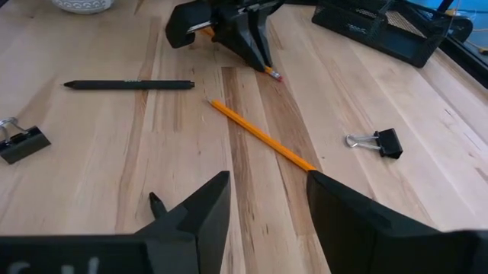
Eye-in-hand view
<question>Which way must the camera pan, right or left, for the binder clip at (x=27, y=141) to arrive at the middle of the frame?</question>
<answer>Left.</answer>
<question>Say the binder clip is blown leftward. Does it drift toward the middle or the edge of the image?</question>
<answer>The edge.</answer>
